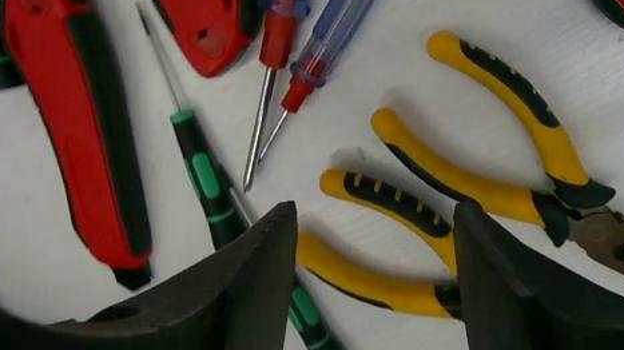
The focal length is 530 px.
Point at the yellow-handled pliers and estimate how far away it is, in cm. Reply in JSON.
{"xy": [575, 213], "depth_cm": 21.7}
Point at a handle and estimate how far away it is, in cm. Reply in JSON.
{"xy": [575, 186], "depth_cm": 20.8}
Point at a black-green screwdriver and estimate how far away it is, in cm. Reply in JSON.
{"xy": [215, 190], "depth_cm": 23.7}
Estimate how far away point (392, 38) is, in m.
0.21
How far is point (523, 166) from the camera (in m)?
0.22
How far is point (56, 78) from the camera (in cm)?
21.7
